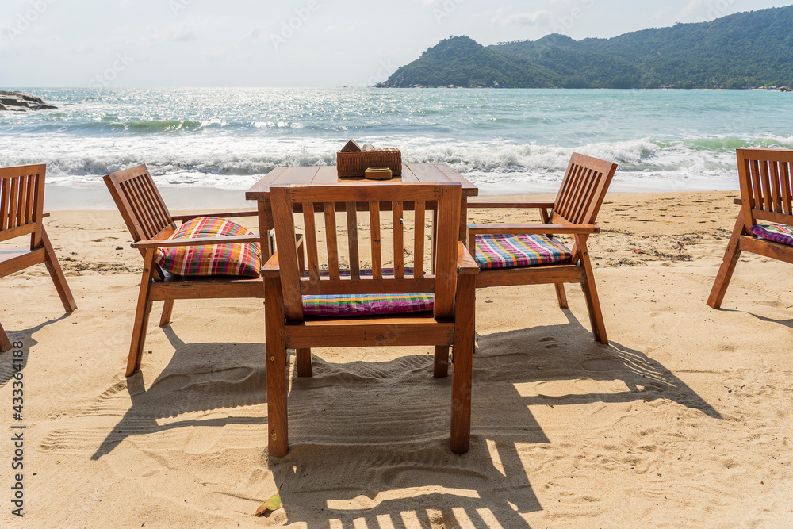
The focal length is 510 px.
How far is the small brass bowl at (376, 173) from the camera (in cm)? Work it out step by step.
Edge pixels: (364, 173), (392, 173)
True size ≈ 16.1 cm
Size in pixels = 392 − 364 = 28 px
Distance from the camera = focal length × true size / size in pixels = 510 × 16.1 / 28 = 293.2 cm
